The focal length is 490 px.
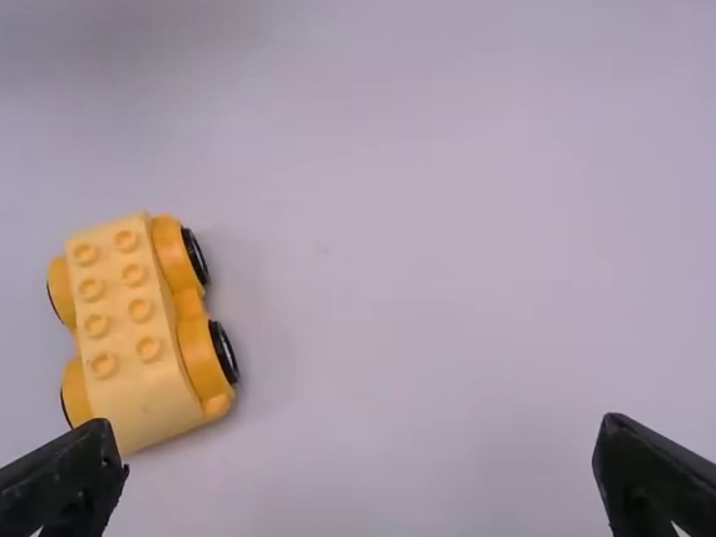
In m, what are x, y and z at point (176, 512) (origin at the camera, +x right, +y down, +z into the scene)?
(-0.069, 0.092, 0.184)

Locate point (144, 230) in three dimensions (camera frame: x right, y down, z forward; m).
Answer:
(-0.085, -0.015, 0.195)

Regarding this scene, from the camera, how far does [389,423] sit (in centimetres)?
20.0

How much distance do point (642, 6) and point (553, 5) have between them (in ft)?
0.193

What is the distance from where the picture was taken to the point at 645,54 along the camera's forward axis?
29.9cm

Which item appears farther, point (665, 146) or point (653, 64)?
point (653, 64)

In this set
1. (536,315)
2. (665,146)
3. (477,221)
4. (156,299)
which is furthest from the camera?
(665,146)

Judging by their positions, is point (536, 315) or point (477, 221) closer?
point (536, 315)

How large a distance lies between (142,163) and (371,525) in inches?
8.16

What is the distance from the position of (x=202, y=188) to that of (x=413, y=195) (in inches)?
4.25

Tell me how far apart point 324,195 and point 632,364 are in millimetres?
161

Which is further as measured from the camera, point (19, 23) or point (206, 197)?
point (19, 23)

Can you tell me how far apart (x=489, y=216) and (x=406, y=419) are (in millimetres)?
108

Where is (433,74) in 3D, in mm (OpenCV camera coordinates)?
(44, -114, 289)

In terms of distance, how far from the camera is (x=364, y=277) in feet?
0.751

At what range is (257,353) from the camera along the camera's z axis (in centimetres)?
21.2

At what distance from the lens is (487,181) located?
0.835ft

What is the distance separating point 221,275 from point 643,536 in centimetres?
19.0

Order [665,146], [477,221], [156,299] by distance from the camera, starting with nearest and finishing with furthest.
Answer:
[156,299]
[477,221]
[665,146]

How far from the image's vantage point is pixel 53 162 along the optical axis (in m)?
0.259

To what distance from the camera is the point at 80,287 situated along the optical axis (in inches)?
7.15

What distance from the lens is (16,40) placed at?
302 millimetres

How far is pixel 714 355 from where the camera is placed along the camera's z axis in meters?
0.213
